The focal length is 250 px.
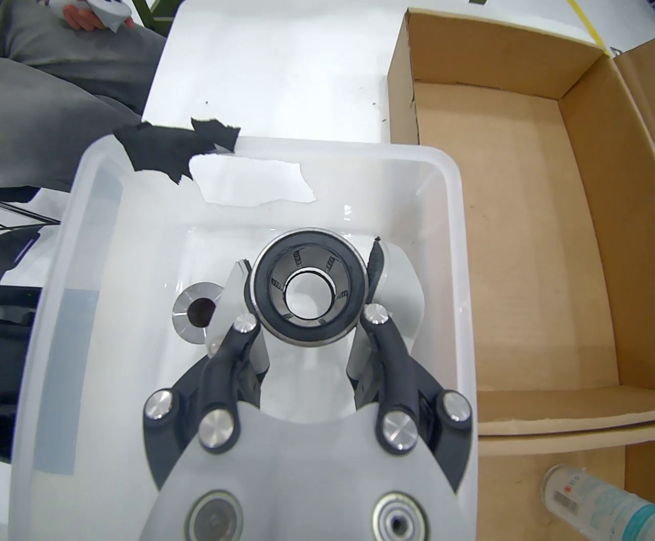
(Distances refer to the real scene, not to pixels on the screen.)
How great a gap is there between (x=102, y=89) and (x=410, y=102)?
1.839ft

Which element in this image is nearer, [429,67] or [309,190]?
[309,190]

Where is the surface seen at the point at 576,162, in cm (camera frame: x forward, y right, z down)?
(23.6, 27.2, -10.4)

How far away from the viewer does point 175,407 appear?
2.63 inches

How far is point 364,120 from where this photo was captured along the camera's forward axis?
0.817ft

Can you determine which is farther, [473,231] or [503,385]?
[473,231]

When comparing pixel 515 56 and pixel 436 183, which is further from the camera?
pixel 515 56

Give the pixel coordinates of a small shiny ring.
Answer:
(197, 311)

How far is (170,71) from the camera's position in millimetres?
264

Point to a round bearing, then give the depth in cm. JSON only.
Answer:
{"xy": [306, 330], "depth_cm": 10.2}

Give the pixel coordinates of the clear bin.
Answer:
(451, 257)

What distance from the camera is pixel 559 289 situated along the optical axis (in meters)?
0.20

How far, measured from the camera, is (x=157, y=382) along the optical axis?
183mm

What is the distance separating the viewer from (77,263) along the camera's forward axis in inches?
4.46

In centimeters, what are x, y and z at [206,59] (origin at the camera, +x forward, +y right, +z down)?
(26.9, -13.1, -23.2)

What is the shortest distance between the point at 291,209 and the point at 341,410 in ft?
0.51

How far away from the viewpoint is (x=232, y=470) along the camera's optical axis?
0.05 metres

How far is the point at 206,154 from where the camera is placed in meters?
0.13

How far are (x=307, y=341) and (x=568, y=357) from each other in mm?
237

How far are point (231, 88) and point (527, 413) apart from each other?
37.5 centimetres
